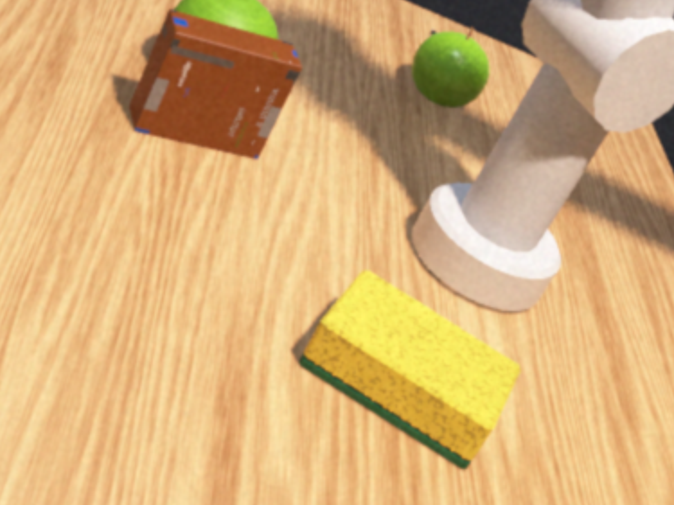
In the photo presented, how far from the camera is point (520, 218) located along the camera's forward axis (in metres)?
0.754

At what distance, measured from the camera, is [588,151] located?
73.3 centimetres

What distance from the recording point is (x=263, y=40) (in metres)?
0.764

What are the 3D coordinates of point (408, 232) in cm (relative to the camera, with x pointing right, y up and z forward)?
(4.7, 1.3, 80.6)

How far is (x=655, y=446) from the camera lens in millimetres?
730

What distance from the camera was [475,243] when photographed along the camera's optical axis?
2.483 feet

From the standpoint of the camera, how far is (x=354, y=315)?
0.648 metres

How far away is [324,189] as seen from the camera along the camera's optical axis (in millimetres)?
803

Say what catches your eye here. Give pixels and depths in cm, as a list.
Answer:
- sponge [412,367]: 63.3 cm
- box [214,85]: 75.2 cm

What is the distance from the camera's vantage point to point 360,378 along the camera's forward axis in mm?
638

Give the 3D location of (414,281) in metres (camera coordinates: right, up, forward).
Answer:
(0.048, -0.018, 0.762)

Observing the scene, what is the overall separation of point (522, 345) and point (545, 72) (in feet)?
0.549
